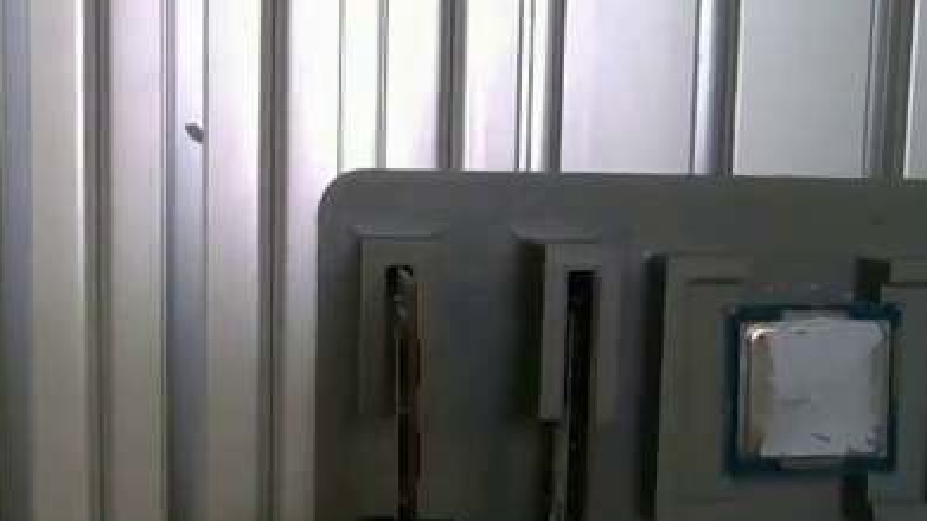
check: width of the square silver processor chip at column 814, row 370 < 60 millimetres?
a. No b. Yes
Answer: b
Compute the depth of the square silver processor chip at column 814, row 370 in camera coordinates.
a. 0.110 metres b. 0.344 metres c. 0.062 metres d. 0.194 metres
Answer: d
